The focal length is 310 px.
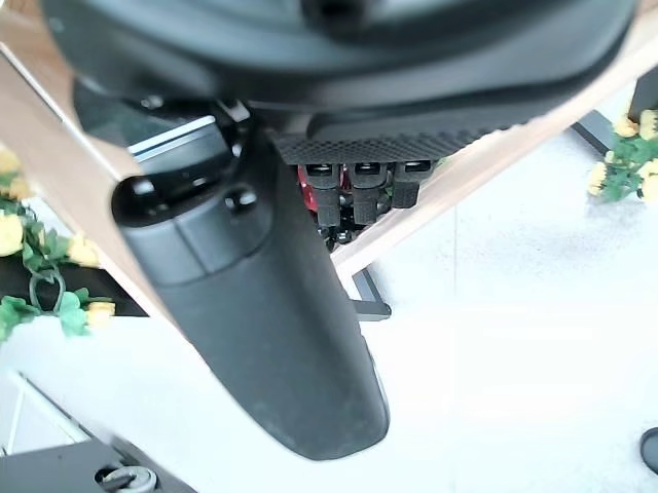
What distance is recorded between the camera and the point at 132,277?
227mm

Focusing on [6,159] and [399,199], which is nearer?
[399,199]

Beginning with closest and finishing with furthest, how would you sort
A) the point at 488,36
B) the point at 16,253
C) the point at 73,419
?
the point at 488,36 < the point at 16,253 < the point at 73,419

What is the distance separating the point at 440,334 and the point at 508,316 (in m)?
0.10

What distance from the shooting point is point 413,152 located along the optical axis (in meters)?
0.08

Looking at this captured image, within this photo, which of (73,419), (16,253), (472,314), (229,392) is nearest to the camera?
(229,392)

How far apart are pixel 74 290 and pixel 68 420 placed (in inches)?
62.97

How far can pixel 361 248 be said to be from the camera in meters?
0.17

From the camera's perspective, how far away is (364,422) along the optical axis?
0.241 feet

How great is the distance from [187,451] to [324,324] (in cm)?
101.5

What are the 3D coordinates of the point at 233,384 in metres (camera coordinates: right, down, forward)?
(-0.018, 0.026, 0.061)

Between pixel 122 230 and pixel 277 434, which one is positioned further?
pixel 277 434

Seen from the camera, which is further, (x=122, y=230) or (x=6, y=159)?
(x=6, y=159)

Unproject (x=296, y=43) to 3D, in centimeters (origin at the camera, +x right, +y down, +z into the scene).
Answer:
(-0.4, -2.7, 3.9)

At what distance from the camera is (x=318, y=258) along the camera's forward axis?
0.06m

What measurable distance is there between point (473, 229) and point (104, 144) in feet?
1.62

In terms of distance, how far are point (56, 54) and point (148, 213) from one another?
11.81 inches

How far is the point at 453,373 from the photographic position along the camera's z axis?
0.49 metres

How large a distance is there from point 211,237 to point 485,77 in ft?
0.15

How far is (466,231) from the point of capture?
1.672ft

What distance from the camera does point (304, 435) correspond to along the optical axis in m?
0.07

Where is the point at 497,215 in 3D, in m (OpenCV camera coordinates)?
(0.272, -0.063, 0.487)

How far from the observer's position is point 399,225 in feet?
0.53
